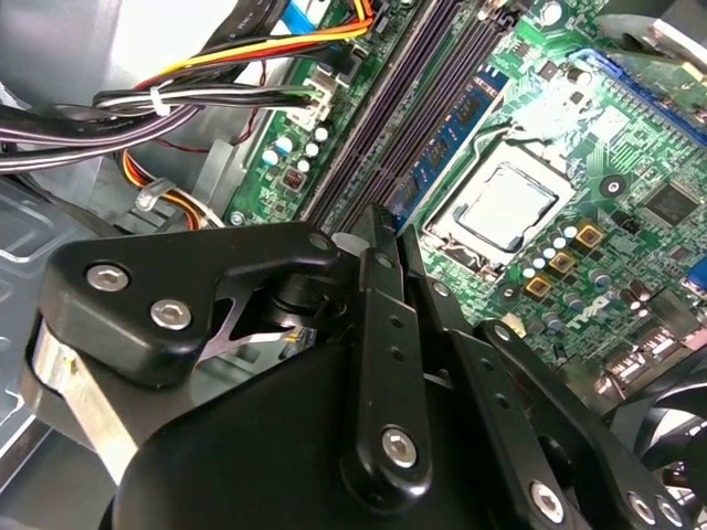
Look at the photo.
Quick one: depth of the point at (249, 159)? approx. 22.9 cm
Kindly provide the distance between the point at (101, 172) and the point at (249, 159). approx. 6.9 cm
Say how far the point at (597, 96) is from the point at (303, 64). approx. 13.0 cm
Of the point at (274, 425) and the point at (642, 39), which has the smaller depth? the point at (274, 425)
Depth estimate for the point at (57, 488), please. approx. 19.3 cm
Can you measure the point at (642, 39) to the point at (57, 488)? approx. 28.6 cm
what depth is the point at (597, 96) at approx. 19.0 cm
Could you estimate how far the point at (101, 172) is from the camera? approx. 19.8 cm
